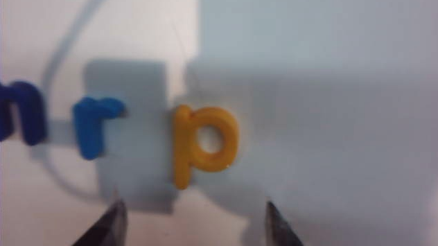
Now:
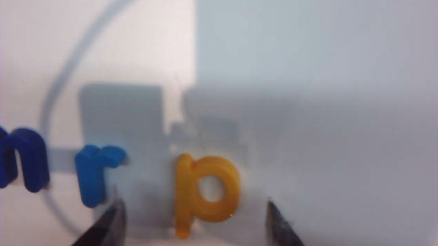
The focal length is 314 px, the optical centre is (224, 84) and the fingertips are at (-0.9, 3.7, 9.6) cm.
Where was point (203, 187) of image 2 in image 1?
[201, 138]
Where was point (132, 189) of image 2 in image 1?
[130, 141]
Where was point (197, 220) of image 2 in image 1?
[195, 170]
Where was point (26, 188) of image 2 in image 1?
[24, 142]
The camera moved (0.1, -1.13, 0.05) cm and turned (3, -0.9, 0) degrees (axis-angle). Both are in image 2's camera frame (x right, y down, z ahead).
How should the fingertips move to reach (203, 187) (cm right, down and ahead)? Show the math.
In image 1: (201, 138)
Lens distortion: small
Without the rotation = (201, 138) rotated by (-3, 0.9, 0) degrees = (206, 155)
Disparity in y = 155 - 187 = -32 px
Pixels from centre = 155 - 84 = 71 px
Depth = (focal length × move down - pixels from centre × move ahead) / disparity = (314 × (-1.13) - 71 × 0.05) / (-32) = (-354.82 - 3.55) / (-32) = -358.37 / (-32) = 11.2 cm
Right of the camera = (x - centre x) × depth / focal length = (203 - 224) × 11.2 / 314 = -0.7 cm
Down from the camera = (y - centre y) × depth / focal length = (187 - 84) × 11.2 / 314 = 3.7 cm
Offset = (right, down, depth) - fingertips = (-0.7, 3.7, 11.2) - (-0.9, 3.7, 9.6) = (0.2, 0.0, 1.6) cm
Is that point where the fingertips would close? maybe
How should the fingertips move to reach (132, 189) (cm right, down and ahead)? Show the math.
In image 1: (130, 141)
Lens distortion: small
Without the rotation = (130, 141) rotated by (-3, 0.9, 0) degrees = (134, 158)
Disparity in y = 158 - 189 = -31 px
Pixels from centre = 158 - 84 = 74 px
Depth = (focal length × move down - pixels from centre × move ahead) / disparity = (314 × (-1.13) - 74 × 0.05) / (-31) = (-354.82 - 3.7) / (-31) = -358.52 / (-31) = 11.6 cm
Right of the camera = (x - centre x) × depth / focal length = (132 - 224) × 11.6 / 314 = -3.4 cm
Down from the camera = (y - centre y) × depth / focal length = (189 - 84) × 11.6 / 314 = 3.9 cm
Offset = (right, down, depth) - fingertips = (-3.4, 3.9, 11.6) - (-0.9, 3.7, 9.6) = (-2.5, 0.2, 2.0) cm
Is that point where the fingertips would close? no
